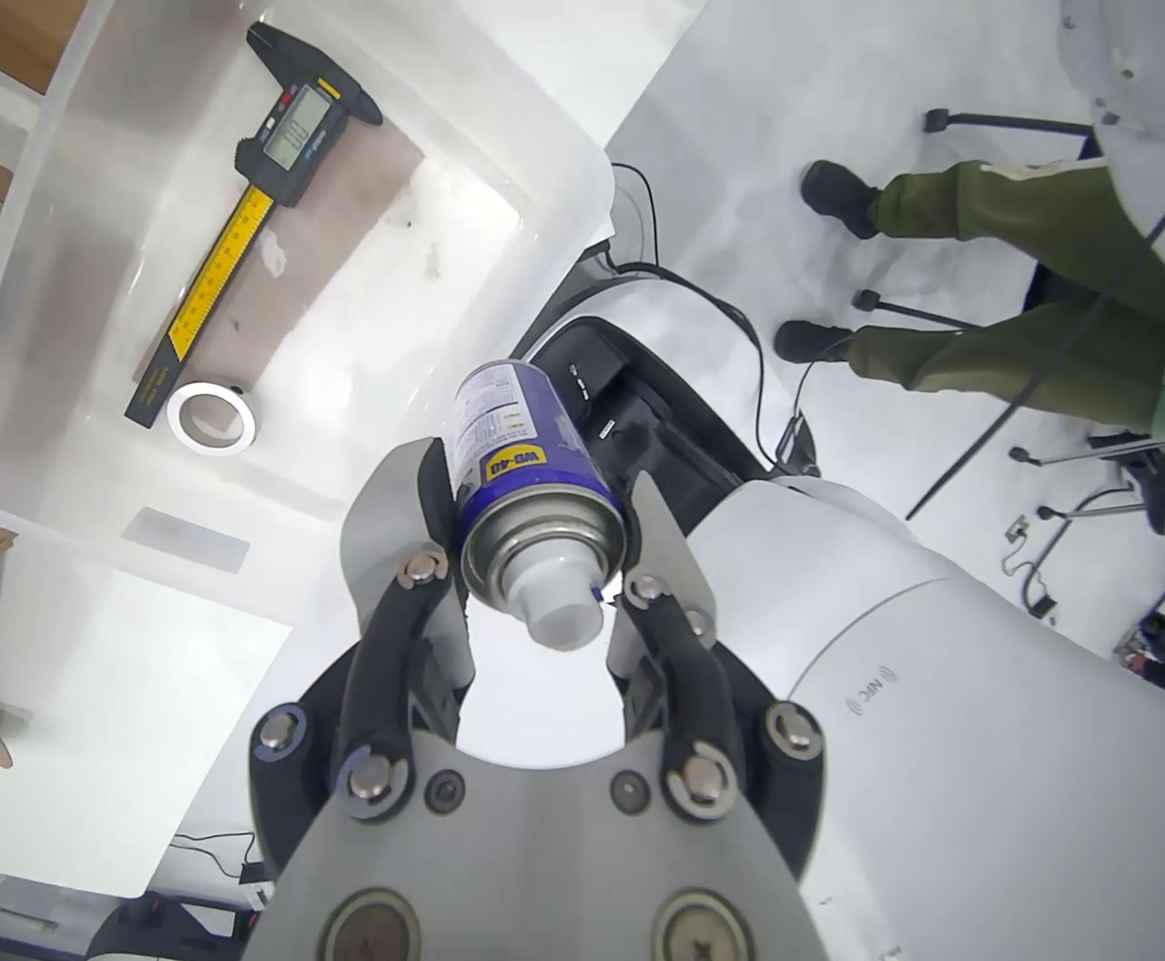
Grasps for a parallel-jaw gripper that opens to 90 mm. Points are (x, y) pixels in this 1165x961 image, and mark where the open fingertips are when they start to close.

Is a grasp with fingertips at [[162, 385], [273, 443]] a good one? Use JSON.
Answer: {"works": true}

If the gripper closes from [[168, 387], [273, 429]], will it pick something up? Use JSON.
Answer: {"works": true}

